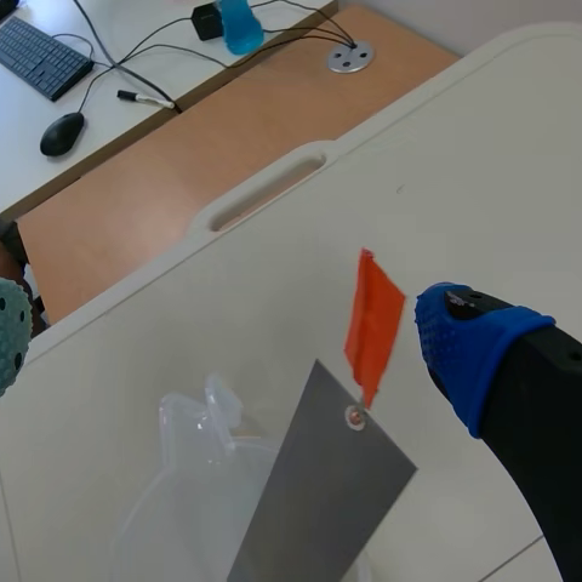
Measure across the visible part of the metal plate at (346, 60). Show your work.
True span ≈ 7.4 cm
Edges: (327, 62), (374, 53)
Span in the image = √((374 − 327)² + (62 − 53)²) = 48 px
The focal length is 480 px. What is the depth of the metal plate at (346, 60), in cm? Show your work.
Distance from the camera = focal length × true span / span in the image = 480 × 7.4 / 48 = 74.0 cm
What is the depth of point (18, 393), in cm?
32.9
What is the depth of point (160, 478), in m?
0.274
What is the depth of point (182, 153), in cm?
75.4
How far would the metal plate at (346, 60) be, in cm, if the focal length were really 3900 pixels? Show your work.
Distance from the camera = focal length × true span / span in the image = 3900 × 7.4 / 48 = 601.2 cm
